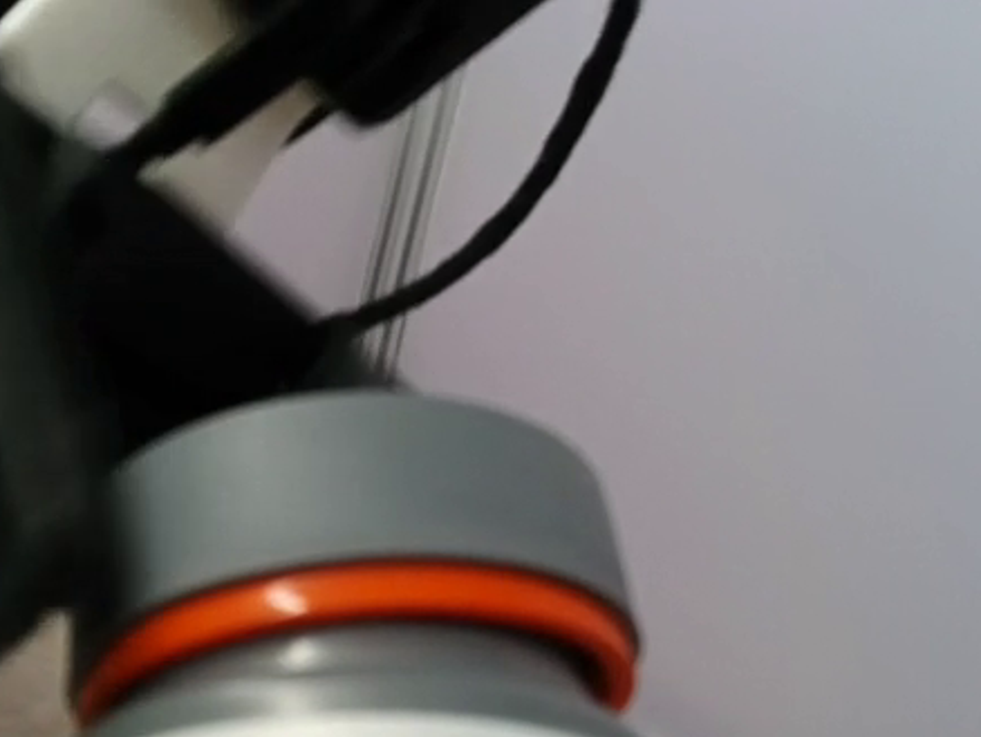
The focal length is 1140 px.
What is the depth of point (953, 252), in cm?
61.1
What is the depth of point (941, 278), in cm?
61.8
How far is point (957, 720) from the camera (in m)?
0.618
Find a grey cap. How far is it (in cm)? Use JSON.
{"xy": [307, 480], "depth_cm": 8.3}
